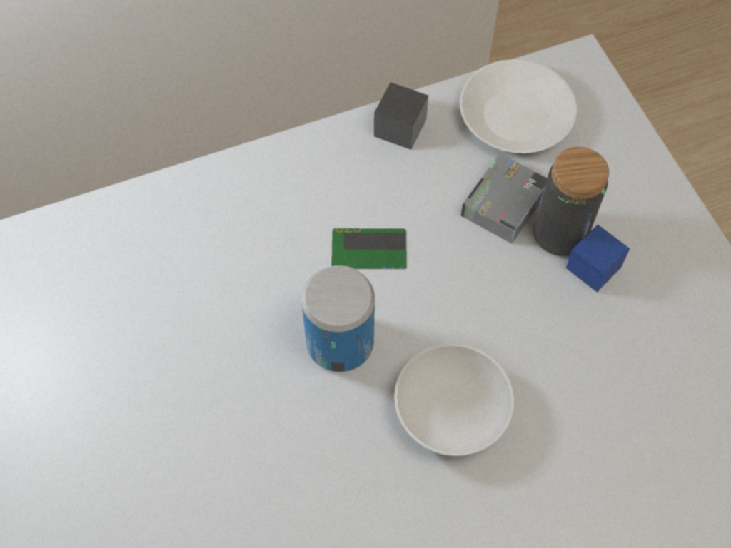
If I drew a straight line from the plate at x=517, y=105 to the block at x=597, y=257, how long would it be? A rough figure will do.
0.25 metres.

Could you estimate how far the box at x=505, y=198 is from the camera? A rough figure will do.
1.18 metres.

How far into the scene is the block at x=597, y=257, counting from the camera? A rough figure will do.
1.13 metres.

What's the distance from my viewpoint to the bowl at x=454, y=399? A rough figure will do.
1.09 metres.

Quick sanity check: the plate at x=517, y=105 more than 2.2 metres out from the camera? Write 1 for yes and 0 for no.
0

How far from the box at x=505, y=198 is point x=472, y=113? A rough figure will do.
0.14 metres.

